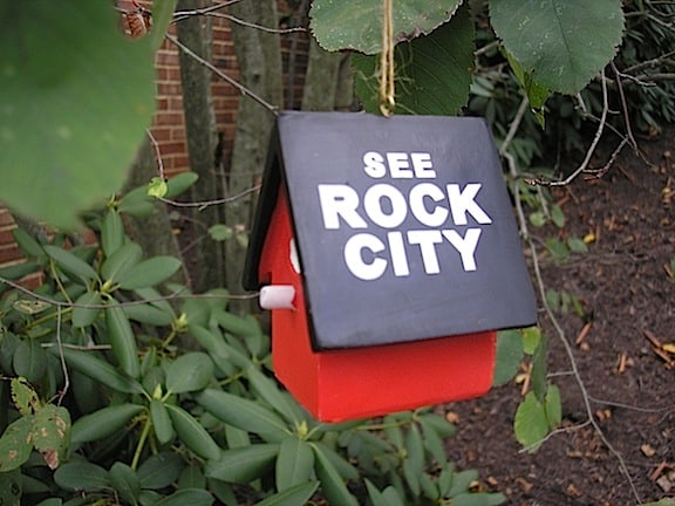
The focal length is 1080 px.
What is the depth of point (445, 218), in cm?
59.1
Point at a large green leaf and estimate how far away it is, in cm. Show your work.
Pixel: (424, 72)
Endpoints: (361, 100), (472, 49)
Apparent size = sqrt((472 - 361)^2 + (100 - 49)^2) = 122 px
True size ≈ 7.0 cm
Distance = focal length * true size / apparent size = 1080 * 7.0 / 122 = 62.0 cm
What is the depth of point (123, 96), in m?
0.36
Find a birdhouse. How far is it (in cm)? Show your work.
Pixel: (384, 260)
Endpoints: (370, 115), (399, 410)
Apparent size = sqrt((399 - 370)^2 + (410 - 115)^2) = 296 px
True size ≈ 16.1 cm
Distance = focal length * true size / apparent size = 1080 * 16.1 / 296 = 58.7 cm
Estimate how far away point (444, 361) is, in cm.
63.4
